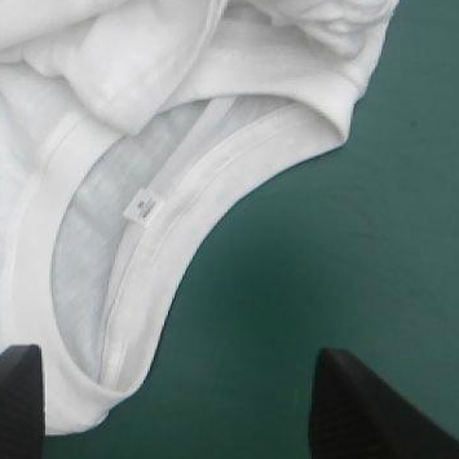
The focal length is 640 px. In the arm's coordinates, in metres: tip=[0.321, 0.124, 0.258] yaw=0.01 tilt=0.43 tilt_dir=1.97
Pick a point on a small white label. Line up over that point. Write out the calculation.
Small white label: at (148, 202)
Spot straight below the gripper: (237, 309)
Gap right in the image ≈ -0.041 m
Gap up in the image ≈ 0.047 m
Image right, in the arm's axes = (cos(yaw), sin(yaw)) = (cos(0.01), sin(0.01)) = (1.000, 0.010)
Image up, in the arm's axes = (-sin(yaw), cos(yaw)) = (-0.010, 1.000)
Move = gap right × image right + gap up × image up = -0.041 × (1.000, 0.010) + 0.047 × (-0.010, 1.000) = (-0.041, 0.047) m
Goal = tip + move = (0.321, 0.124) + (-0.041, 0.047) = (0.280, 0.171) m
Length of the move = √((-0.041)² + 0.047²) = 0.062 m
Lined up already (within 0.02 m)? 0.062 ≥ 0.02, so no
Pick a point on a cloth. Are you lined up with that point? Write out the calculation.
Cloth: at (58, 118)
Spot straight below the gripper: (237, 309)
Gap right in the image ≈ -0.083 m
Gap up in the image ≈ 0.086 m
Image right, in the arm's axes = (cos(yaw), sin(yaw)) = (cos(0.01), sin(0.01)) = (1.000, 0.010)
Image up, in the arm's axes = (-sin(yaw), cos(yaw)) = (-0.010, 1.000)
Move = gap right × image right + gap up × image up = -0.083 × (1.000, 0.010) + 0.086 × (-0.010, 1.000) = (-0.084, 0.085) m
Goal = tip + move = (0.321, 0.124) + (-0.084, 0.085) = (0.237, 0.209) m
Length of the move = √((-0.084)² + 0.085²) = 0.120 m
Lined up (within 0.02 m)? 0.120 ≥ 0.02, so no
